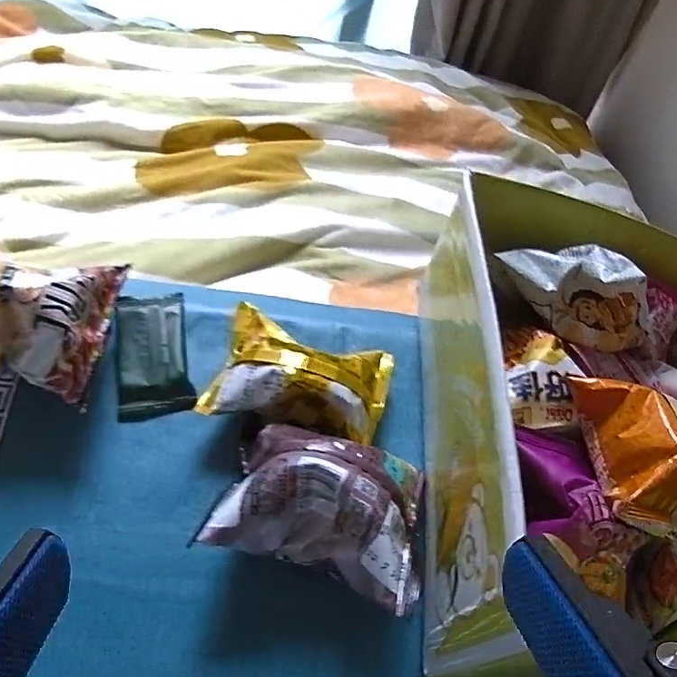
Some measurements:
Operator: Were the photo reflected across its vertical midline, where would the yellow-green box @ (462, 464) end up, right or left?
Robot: Left
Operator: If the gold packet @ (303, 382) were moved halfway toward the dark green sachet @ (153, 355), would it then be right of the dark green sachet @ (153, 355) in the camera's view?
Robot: Yes
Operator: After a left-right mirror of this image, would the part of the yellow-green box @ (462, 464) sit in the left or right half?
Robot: Left
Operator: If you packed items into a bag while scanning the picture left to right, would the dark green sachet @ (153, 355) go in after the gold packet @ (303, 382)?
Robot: No
